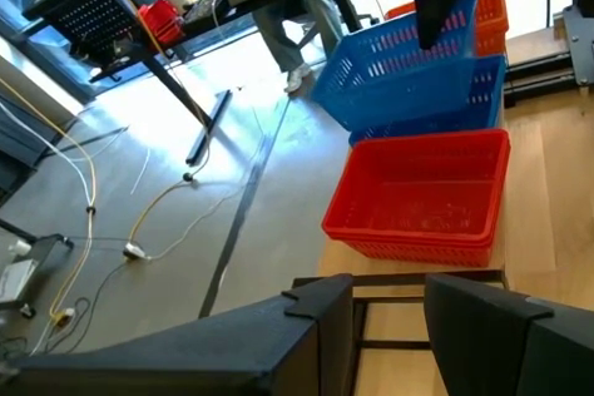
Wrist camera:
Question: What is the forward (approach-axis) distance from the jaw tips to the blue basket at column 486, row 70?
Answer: 36.6 centimeters

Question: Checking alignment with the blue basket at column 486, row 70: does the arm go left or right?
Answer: right

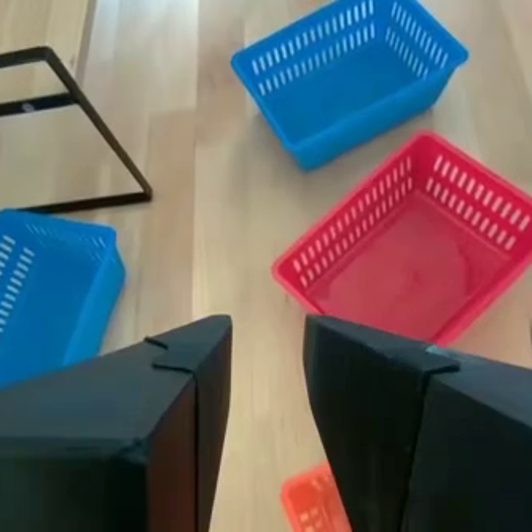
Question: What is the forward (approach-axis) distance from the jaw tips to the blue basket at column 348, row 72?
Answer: 40.2 centimeters

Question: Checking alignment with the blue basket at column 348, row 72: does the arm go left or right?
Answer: right

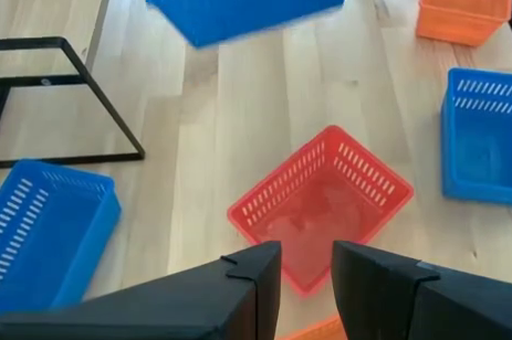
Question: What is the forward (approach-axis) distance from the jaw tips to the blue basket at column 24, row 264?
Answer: 23.8 centimeters

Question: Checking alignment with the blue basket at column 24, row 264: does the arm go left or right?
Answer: left

